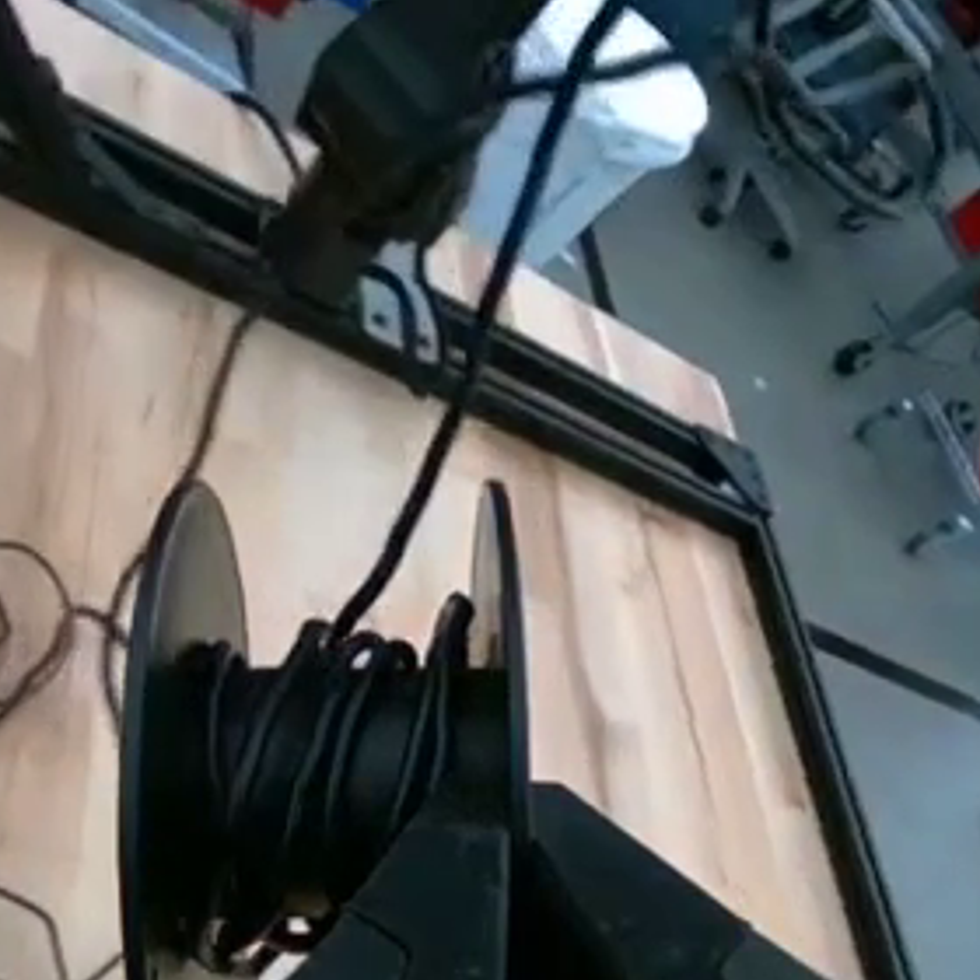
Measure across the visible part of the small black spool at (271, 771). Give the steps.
Physical size ≈ 3.8 cm
Edges: (124, 771), (526, 771)
Size in pixels = 526 - 124 = 402 px
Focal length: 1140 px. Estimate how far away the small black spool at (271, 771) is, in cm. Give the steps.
Depth = focal length * physical size / size in pixels = 1140 * 3.8 / 402 = 10.8 cm
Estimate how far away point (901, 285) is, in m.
4.01
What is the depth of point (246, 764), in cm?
11.8
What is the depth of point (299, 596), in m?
0.52
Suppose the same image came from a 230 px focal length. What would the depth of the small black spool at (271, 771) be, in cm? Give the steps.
Depth = focal length * physical size / size in pixels = 230 * 3.8 / 402 = 2.2 cm
